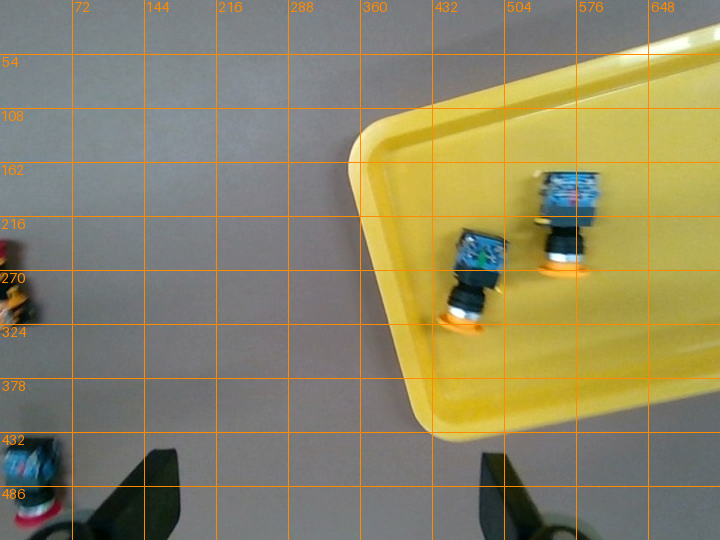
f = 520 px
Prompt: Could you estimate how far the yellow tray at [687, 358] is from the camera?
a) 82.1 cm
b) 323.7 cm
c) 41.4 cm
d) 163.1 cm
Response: c

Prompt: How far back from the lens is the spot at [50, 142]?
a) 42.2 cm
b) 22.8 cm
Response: a

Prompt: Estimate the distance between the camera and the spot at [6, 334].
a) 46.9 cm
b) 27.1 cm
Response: a

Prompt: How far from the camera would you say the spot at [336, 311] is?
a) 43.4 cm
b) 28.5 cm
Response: a

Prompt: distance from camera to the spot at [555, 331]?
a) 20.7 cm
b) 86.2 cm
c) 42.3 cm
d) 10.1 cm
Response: c

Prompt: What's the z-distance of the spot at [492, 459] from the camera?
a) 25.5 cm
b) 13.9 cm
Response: b

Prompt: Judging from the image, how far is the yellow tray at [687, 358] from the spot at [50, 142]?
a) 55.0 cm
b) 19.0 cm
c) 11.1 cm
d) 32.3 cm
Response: a

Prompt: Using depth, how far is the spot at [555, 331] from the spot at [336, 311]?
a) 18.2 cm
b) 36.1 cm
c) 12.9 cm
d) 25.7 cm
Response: a

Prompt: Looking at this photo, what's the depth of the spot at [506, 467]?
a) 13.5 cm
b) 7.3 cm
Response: a

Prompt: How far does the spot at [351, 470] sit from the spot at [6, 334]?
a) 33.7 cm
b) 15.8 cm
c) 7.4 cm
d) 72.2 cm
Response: a

